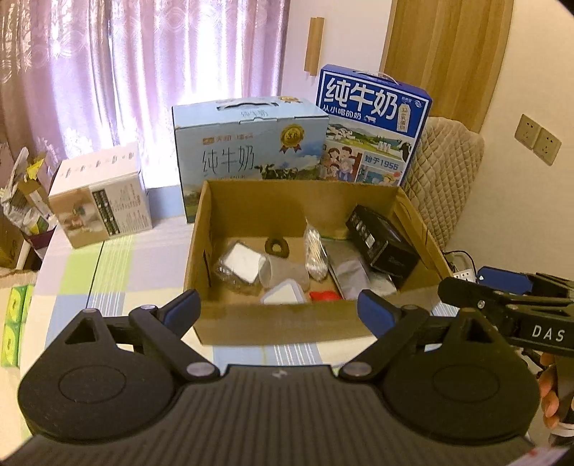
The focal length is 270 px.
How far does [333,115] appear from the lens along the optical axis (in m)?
0.495

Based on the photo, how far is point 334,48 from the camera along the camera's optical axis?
2.182 ft

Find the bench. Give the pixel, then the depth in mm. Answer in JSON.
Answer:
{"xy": [107, 272], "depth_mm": 393}

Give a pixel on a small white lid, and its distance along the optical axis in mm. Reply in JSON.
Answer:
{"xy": [282, 295], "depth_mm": 358}

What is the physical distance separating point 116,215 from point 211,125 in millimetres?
233

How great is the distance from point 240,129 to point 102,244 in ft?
1.108

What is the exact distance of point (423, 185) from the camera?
687 millimetres

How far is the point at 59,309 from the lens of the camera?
1.050ft

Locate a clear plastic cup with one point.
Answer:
(283, 274)

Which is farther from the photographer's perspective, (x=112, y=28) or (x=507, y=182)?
(x=112, y=28)

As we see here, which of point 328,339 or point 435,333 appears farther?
point 328,339

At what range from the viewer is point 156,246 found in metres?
0.450

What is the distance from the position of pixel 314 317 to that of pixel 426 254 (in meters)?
0.201

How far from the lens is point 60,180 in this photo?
354 mm

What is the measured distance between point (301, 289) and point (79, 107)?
1391 mm

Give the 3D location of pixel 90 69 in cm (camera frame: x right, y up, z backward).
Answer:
(-89.9, 75.9, -85.9)

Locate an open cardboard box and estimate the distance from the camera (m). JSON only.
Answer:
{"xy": [280, 322], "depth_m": 0.287}

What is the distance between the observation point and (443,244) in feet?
3.051

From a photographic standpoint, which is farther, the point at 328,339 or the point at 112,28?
the point at 112,28

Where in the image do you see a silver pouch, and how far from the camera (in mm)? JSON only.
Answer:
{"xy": [349, 270], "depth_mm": 396}

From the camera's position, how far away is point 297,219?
0.463 m

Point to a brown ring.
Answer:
(276,246)

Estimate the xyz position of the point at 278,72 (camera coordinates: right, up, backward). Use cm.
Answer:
(-0.8, 77.8, -117.4)
